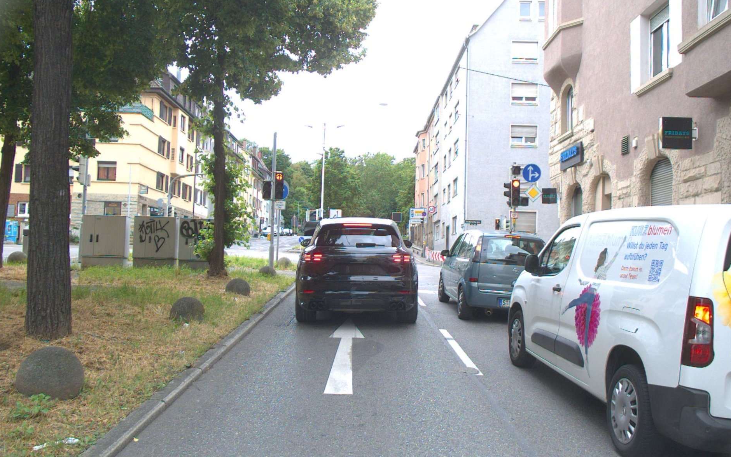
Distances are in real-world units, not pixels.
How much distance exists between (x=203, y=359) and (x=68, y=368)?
2136 mm

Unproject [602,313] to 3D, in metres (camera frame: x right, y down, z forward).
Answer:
(1.96, 0.67, 5.17)

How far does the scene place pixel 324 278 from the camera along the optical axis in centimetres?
947

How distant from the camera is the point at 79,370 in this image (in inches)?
198

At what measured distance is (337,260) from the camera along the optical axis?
9410mm

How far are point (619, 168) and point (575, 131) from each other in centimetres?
372

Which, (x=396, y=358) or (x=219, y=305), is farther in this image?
(x=219, y=305)

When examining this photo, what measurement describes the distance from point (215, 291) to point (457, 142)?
35.9 meters

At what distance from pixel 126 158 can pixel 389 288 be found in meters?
46.3

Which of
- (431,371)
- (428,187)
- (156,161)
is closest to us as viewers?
(431,371)

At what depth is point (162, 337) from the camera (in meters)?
7.47

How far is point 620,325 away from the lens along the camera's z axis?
4814mm

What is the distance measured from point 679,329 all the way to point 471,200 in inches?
1468

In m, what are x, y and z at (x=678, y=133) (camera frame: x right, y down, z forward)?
(6.40, -1.84, 12.75)

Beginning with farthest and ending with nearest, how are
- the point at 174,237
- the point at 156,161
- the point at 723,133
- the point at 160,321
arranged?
the point at 156,161 > the point at 174,237 > the point at 723,133 > the point at 160,321

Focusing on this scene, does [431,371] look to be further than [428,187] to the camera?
No

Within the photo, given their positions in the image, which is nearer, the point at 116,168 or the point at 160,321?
the point at 160,321

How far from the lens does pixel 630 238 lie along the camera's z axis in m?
5.05

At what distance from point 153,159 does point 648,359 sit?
178 feet

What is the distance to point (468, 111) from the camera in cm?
4119

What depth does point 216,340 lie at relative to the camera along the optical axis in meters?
7.87

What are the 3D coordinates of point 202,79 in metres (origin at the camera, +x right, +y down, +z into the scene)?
(-3.16, -2.75, 12.18)

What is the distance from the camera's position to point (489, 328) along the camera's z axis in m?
10.4
